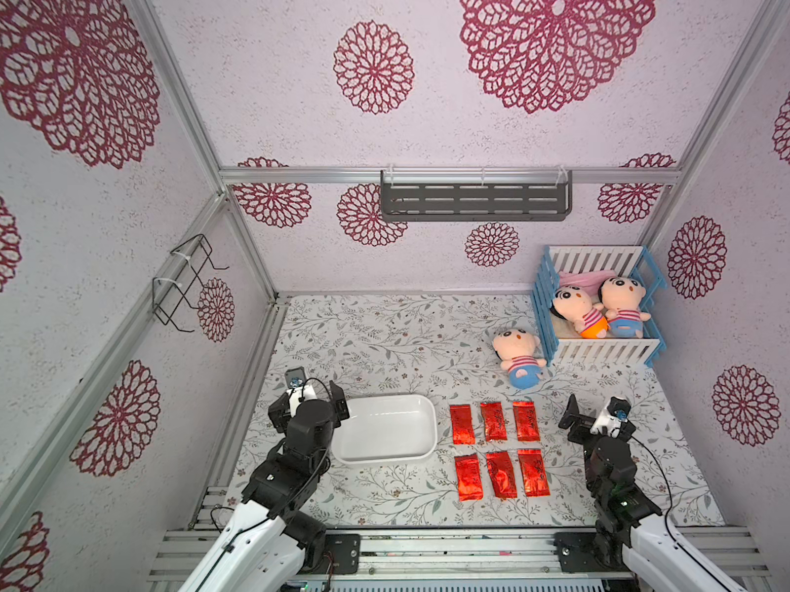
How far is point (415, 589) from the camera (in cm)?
72.3
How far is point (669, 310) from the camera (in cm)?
104.3
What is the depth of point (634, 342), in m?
0.994
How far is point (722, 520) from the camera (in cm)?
79.6
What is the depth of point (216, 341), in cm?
97.8
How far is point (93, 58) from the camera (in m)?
0.613
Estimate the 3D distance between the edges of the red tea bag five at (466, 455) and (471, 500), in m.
0.097
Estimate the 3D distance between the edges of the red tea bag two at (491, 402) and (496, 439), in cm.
9.2
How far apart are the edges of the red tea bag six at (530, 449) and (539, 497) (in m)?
0.104
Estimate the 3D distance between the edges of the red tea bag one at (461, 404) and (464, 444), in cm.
10.4
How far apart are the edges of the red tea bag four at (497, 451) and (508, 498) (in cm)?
10.4
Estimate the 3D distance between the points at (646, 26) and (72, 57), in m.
1.022
